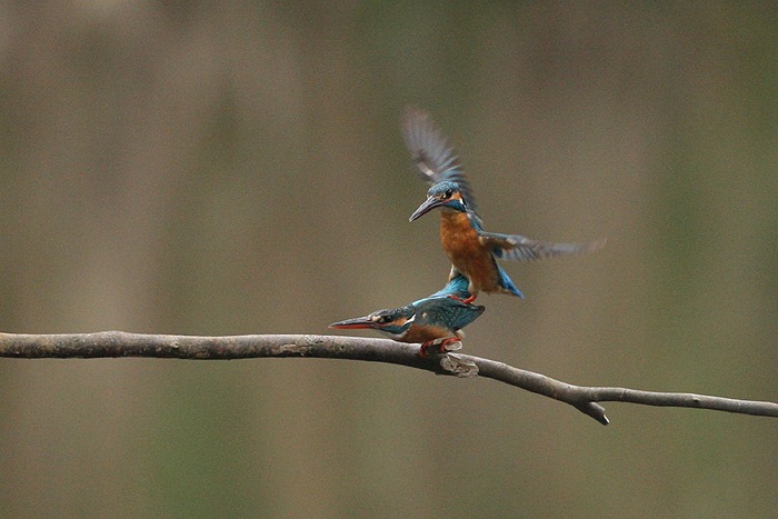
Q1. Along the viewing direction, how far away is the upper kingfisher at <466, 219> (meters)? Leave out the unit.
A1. 1.117

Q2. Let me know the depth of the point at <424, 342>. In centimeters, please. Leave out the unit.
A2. 108.6

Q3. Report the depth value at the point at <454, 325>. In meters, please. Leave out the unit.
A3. 1.099

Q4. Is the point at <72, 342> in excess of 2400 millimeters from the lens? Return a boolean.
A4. false

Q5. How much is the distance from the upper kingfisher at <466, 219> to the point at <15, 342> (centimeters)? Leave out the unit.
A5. 37.8

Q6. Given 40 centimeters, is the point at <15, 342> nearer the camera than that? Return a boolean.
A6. false

